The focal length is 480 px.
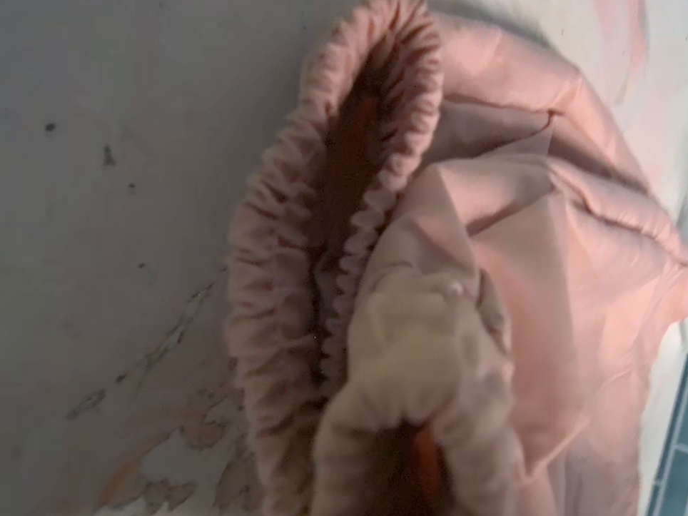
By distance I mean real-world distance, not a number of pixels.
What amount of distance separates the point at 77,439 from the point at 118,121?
5.7cm

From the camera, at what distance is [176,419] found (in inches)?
4.52

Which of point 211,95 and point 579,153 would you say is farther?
point 579,153

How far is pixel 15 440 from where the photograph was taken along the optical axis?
9.5 cm

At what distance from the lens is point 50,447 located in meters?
0.099

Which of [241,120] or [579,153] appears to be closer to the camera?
[241,120]

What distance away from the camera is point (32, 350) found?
0.094 meters

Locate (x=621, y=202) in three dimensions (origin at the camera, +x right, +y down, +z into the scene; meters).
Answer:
(0.134, -0.025, 0.214)

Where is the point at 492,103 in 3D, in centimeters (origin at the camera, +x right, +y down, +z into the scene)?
(5.4, -5.1, 16.6)

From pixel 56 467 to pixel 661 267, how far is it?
0.291 m

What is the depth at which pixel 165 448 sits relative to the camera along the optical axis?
11.4 centimetres

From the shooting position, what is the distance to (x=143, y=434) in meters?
0.110

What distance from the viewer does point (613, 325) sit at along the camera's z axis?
241mm

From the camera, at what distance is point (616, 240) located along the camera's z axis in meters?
0.213

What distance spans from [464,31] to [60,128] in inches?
4.36

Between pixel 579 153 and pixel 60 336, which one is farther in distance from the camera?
pixel 579 153

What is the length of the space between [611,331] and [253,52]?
0.743ft

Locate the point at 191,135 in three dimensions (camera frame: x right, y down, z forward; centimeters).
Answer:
(-3.0, -2.3, 10.6)

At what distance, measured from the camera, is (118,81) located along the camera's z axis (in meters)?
0.095
